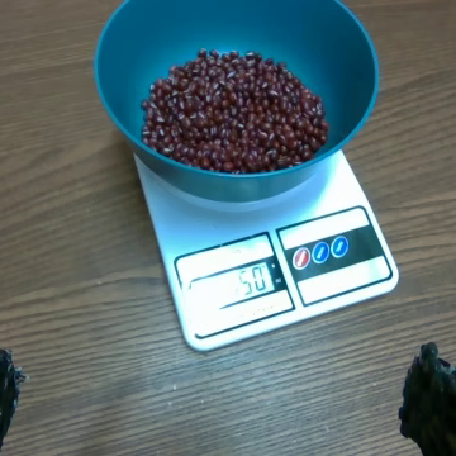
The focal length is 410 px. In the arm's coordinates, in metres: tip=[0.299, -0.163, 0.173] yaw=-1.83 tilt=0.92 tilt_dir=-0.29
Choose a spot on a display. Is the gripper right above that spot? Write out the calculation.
Display: pixel (242, 281)
Going straight down, the gripper lands at: (202, 410)
Error right in the image ~ 0.024 m
Error up in the image ~ 0.078 m
Image right, in the arm's axes = (cos(yaw), sin(yaw)) = (cos(-1.83), sin(-1.83)) = (-0.256, -0.967)
Image up, in the arm's axes = (-sin(yaw), cos(yaw)) = (0.967, -0.256)
Move = error right * image right + error up * image up = 0.024 * (-0.256, -0.967) + 0.078 * (0.967, -0.256) = (0.069, -0.043) m
Goal = tip + move = (0.299, -0.163) + (0.069, -0.043) = (0.368, -0.206) m
Distance to move = sqrt(0.069**2 + (-0.043)**2) = 0.081 m
Lined up (within 0.02 m)? 0.081 >= 0.02, so no
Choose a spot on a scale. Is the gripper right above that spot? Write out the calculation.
Scale: pixel (343, 271)
Going straight down, the gripper lands at: (202, 410)
Error right in the image ~ 0.093 m
Error up in the image ~ 0.087 m
Image right, in the arm's axes = (cos(yaw), sin(yaw)) = (cos(-1.83), sin(-1.83)) = (-0.256, -0.967)
Image up, in the arm's axes = (-sin(yaw), cos(yaw)) = (0.967, -0.256)
Move = error right * image right + error up * image up = 0.093 * (-0.256, -0.967) + 0.087 * (0.967, -0.256) = (0.060, -0.112) m
Goal = tip + move = (0.299, -0.163) + (0.060, -0.112) = (0.359, -0.275) m
Distance to move = sqrt(0.060**2 + (-0.112)**2) = 0.127 m
Lined up (within 0.02 m)? 0.127 >= 0.02, so no
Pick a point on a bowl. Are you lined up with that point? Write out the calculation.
Bowl: pixel (236, 57)
Going straight down, the gripper lands at: (202, 410)
Error right in the image ~ 0.019 m
Error up in the image ~ 0.245 m
Image right, in the arm's axes = (cos(yaw), sin(yaw)) = (cos(-1.83), sin(-1.83)) = (-0.256, -0.967)
Image up, in the arm's axes = (-sin(yaw), cos(yaw)) = (0.967, -0.256)
Move = error right * image right + error up * image up = 0.019 * (-0.256, -0.967) + 0.245 * (0.967, -0.256) = (0.232, -0.081) m
Goal = tip + move = (0.299, -0.163) + (0.232, -0.081) = (0.531, -0.244) m
Distance to move = sqrt(0.232**2 + (-0.081)**2) = 0.246 m
Lined up (within 0.02 m)? 0.246 >= 0.02, so no
